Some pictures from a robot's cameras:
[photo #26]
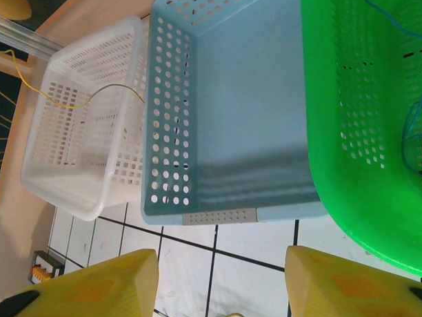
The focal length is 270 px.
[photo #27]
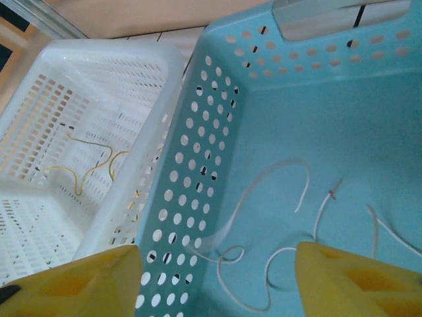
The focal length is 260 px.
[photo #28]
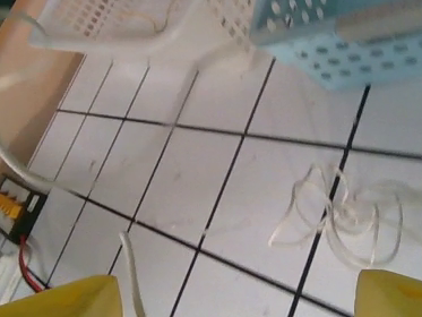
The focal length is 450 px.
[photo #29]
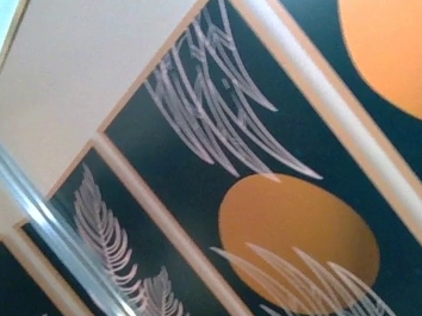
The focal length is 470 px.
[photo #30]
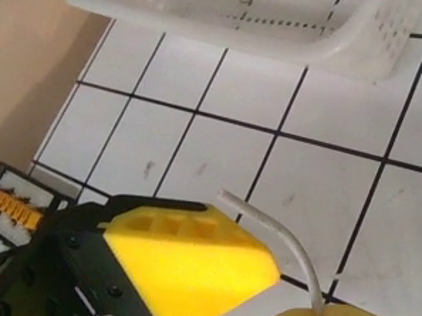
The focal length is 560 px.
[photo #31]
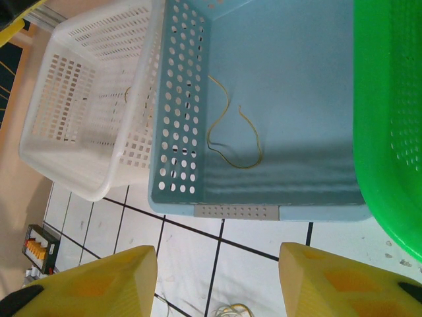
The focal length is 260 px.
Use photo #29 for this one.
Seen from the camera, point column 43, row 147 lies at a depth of 84 centimeters.
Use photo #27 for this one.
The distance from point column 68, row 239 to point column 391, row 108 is 41 centimeters.
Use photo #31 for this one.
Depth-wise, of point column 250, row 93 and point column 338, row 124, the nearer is point column 338, row 124.
